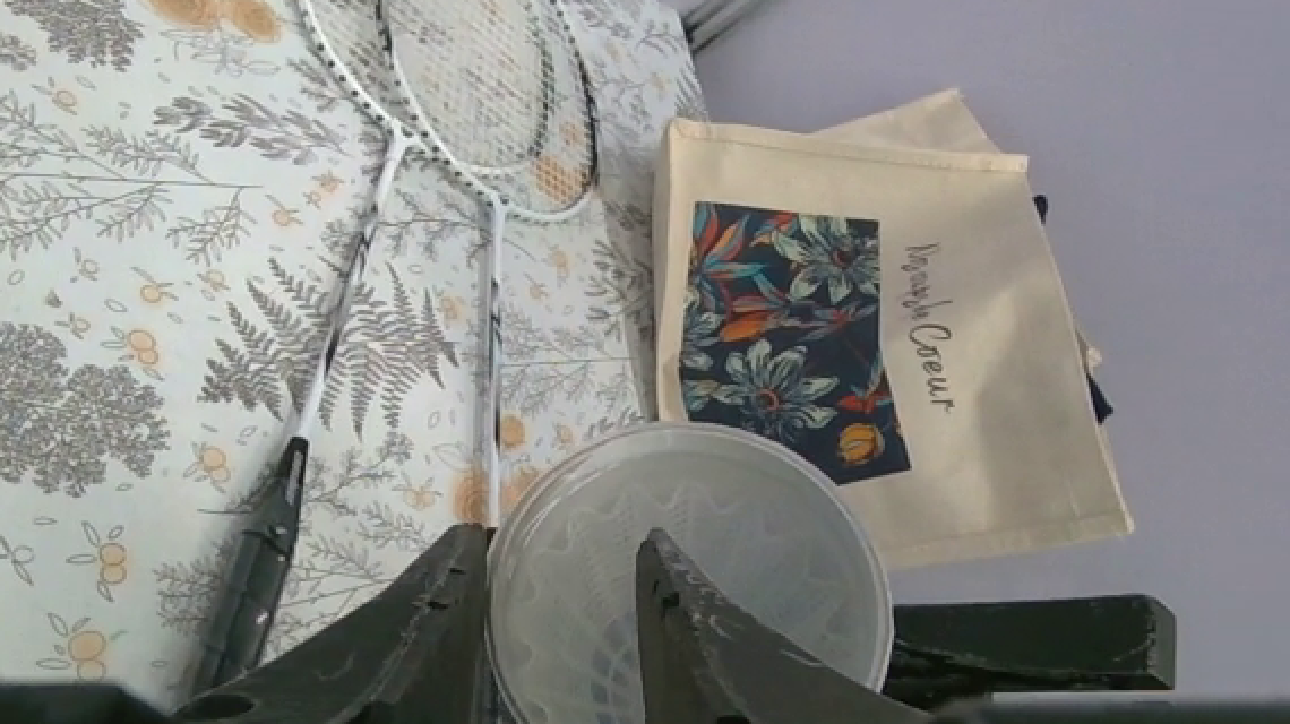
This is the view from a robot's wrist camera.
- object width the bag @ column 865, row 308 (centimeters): 25.5
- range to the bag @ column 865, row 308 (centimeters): 57.5
